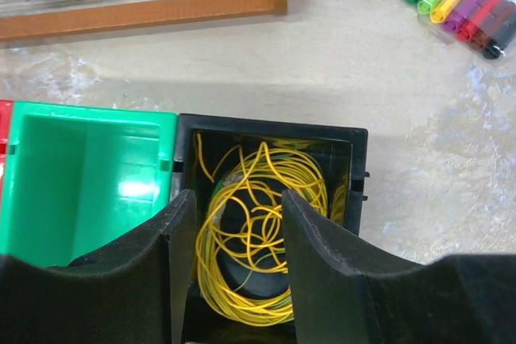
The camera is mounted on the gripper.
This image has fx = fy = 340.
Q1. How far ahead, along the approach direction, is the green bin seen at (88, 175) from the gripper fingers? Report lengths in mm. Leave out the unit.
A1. 101

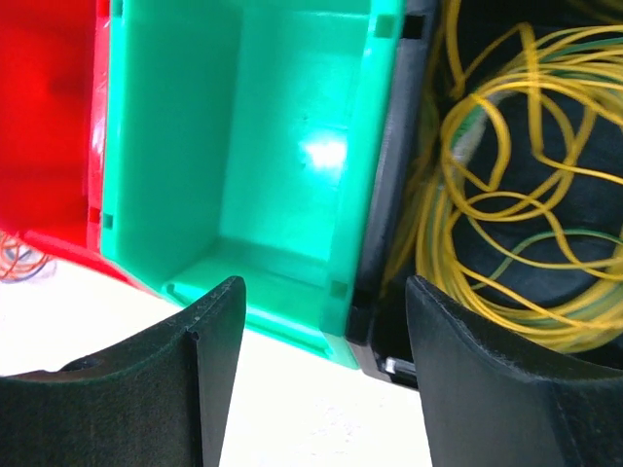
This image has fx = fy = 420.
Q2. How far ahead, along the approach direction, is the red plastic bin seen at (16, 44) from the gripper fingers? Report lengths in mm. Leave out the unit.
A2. 158

